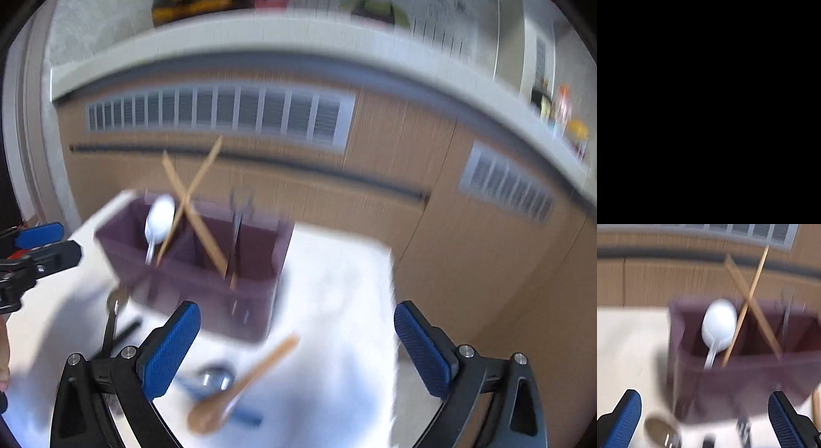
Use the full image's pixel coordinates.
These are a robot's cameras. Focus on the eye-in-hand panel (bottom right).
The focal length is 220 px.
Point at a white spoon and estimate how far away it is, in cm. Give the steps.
Position in the image: (719, 324)
Endpoints: (701, 330), (733, 338)
Size in pixels = √((733 - 701)² + (338 - 330)²) = 33 px
Actual size ≈ 3.4 cm
Distance from the camera = focal length × actual size / size in pixels = 220 × 3.4 / 33 = 22.7 cm
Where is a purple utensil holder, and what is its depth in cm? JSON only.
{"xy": [748, 377], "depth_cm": 17.9}
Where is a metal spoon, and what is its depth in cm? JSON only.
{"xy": [664, 432], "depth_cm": 20.9}
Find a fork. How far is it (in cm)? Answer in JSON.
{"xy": [744, 430], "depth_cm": 22.8}
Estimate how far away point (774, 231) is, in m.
0.336
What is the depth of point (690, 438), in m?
0.211
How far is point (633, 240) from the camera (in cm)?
30.2
